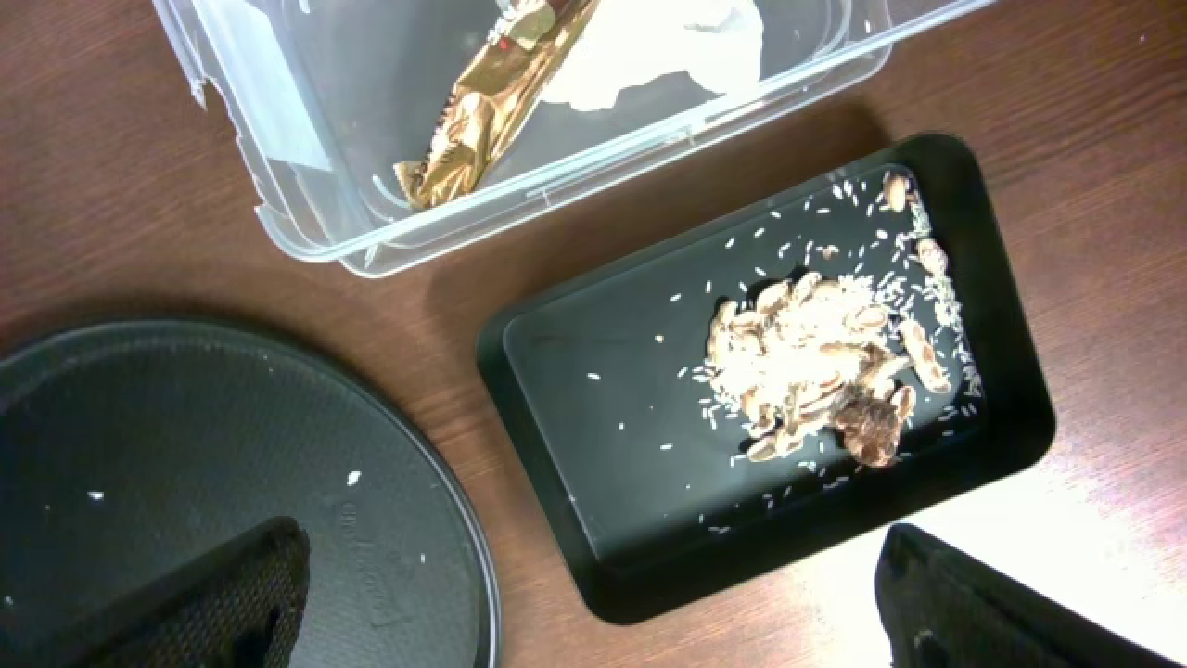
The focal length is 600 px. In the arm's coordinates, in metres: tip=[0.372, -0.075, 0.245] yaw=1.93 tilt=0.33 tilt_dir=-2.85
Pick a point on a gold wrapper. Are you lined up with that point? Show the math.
Gold wrapper: at (509, 73)
Spot straight below the gripper: (580, 348)
Offset right in the image ≈ -0.034 m
Offset up in the image ≈ 0.137 m
Image right, in the arm's axes = (cos(yaw), sin(yaw)) = (cos(1.93), sin(1.93)) = (-0.352, 0.936)
Image up, in the arm's axes = (-sin(yaw), cos(yaw)) = (-0.936, -0.352)
Move = offset right · image right + offset up · image up = -0.034 · (-0.352, 0.936) + 0.137 · (-0.936, -0.352) = (-0.116, -0.080) m
New position = tip + move = (0.372, -0.075) + (-0.116, -0.080) = (0.256, -0.155) m
Distance to move = √((-0.116)² + (-0.080)²) = 0.141 m
Lined up (within 0.02 m)? 0.141 ≥ 0.02, so no
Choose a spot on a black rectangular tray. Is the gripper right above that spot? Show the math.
Black rectangular tray: at (640, 500)
Spot straight below the gripper: (580, 348)
Offset right in the image ≈ 0.036 m
Offset up in the image ≈ -0.090 m
Image right, in the arm's axes = (cos(yaw), sin(yaw)) = (cos(1.93), sin(1.93)) = (-0.352, 0.936)
Image up, in the arm's axes = (-sin(yaw), cos(yaw)) = (-0.936, -0.352)
Move = offset right · image right + offset up · image up = 0.036 · (-0.352, 0.936) + (-0.090) · (-0.936, -0.352) = (0.072, 0.065) m
New position = tip + move = (0.372, -0.075) + (0.072, 0.065) = (0.444, -0.010) m
Distance to move = √(0.072² + 0.065²) = 0.097 m
Lined up (within 0.02 m)? 0.097 ≥ 0.02, so no
